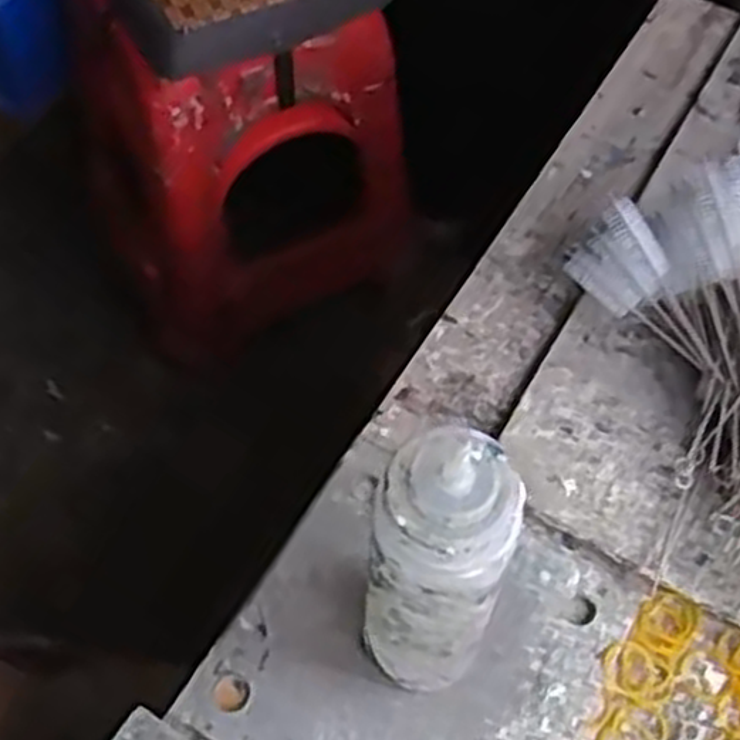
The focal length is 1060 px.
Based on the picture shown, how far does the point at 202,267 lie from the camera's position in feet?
4.306

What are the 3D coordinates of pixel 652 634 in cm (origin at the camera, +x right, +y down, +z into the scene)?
(15.3, 14.3, 58.2)

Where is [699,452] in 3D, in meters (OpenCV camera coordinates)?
(0.185, 0.046, 0.599)

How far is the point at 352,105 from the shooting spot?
3.881 ft

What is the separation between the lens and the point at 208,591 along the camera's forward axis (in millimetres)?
1305

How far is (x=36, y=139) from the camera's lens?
150.2cm

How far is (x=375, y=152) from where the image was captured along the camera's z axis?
1.254m

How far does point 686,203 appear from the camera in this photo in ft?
1.980

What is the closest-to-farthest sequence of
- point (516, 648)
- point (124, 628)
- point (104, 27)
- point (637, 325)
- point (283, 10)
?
point (516, 648) < point (637, 325) < point (283, 10) < point (104, 27) < point (124, 628)

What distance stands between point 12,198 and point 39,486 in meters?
0.458

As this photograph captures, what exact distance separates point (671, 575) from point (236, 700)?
0.246 m

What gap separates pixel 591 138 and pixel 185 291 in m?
0.714

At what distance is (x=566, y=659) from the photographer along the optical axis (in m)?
0.575

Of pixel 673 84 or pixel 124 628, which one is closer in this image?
pixel 673 84

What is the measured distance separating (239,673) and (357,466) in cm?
13.6

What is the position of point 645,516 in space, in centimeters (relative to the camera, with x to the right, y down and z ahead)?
(15.7, 8.3, 60.9)

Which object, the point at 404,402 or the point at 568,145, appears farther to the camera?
the point at 568,145

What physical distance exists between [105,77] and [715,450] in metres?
0.871

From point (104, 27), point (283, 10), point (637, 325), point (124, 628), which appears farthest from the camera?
point (124, 628)

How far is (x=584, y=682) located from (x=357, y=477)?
17.0 centimetres

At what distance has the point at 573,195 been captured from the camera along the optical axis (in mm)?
728

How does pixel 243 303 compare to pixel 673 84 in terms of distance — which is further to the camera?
pixel 243 303

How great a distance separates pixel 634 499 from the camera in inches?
24.04
